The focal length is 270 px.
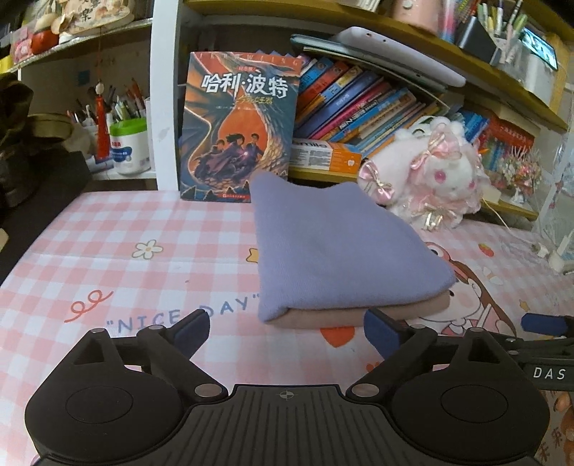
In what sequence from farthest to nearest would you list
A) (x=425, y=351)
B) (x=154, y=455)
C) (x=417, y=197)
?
(x=417, y=197), (x=425, y=351), (x=154, y=455)

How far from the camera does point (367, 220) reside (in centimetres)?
30.2

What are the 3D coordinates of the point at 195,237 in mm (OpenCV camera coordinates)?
(-117, -13, 326)

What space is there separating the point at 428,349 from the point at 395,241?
207 millimetres

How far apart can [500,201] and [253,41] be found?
70.3 cm

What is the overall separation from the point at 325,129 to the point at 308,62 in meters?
0.132

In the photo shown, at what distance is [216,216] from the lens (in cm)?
36.8

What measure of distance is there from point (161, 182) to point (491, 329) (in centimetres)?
52.8

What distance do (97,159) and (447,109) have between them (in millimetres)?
756

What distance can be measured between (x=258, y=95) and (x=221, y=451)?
0.376 meters

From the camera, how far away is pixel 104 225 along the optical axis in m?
0.323

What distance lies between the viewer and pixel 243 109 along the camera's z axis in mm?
332

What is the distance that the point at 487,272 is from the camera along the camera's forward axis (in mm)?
339

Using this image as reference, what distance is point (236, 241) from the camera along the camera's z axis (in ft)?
1.080

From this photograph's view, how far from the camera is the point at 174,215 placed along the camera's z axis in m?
0.361

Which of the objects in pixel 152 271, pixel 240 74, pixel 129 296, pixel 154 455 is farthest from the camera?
pixel 240 74

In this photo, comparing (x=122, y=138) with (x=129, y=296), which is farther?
(x=122, y=138)

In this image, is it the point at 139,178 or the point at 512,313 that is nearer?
the point at 512,313

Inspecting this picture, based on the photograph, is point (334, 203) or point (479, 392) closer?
point (479, 392)

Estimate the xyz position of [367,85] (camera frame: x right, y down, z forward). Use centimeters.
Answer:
(14.4, -29.4, 40.7)

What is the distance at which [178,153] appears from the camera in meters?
0.382

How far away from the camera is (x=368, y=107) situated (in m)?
0.426

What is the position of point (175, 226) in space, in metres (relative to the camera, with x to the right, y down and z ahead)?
(-0.152, -0.029, 0.341)
